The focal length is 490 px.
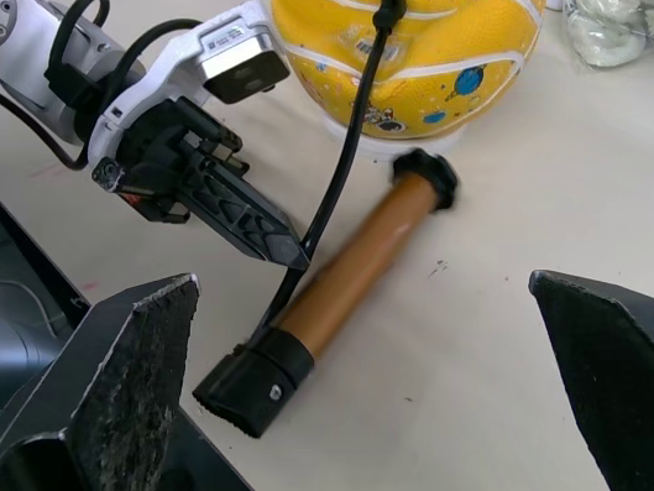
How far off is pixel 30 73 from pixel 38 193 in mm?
105

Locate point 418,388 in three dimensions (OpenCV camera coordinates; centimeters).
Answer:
(4.5, 7.1, 23.9)

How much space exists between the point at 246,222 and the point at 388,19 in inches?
6.35

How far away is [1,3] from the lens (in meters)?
0.234

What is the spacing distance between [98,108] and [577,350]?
24.0cm

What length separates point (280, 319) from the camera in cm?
22.7

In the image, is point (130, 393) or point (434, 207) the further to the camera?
point (434, 207)

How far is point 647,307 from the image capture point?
2.96 inches

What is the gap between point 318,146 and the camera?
0.363m

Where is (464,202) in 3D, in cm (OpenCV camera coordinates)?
(9.2, -2.9, 32.7)

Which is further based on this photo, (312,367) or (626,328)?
(312,367)

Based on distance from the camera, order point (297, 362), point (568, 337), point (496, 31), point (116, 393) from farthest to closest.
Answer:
point (496, 31) > point (297, 362) > point (568, 337) > point (116, 393)

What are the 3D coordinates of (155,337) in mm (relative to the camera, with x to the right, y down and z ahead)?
(-29, 15, 79)

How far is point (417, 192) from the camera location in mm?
285

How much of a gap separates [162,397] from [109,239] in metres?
0.247

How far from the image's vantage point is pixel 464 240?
0.304 meters

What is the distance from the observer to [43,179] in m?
0.337

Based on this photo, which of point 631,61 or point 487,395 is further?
point 631,61

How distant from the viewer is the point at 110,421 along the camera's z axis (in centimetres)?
6.3

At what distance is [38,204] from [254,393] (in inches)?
8.63

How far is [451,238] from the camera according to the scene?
0.306 m

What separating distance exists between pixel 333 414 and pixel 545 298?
158 mm

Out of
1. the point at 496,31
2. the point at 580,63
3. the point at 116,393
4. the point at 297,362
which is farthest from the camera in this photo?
the point at 580,63
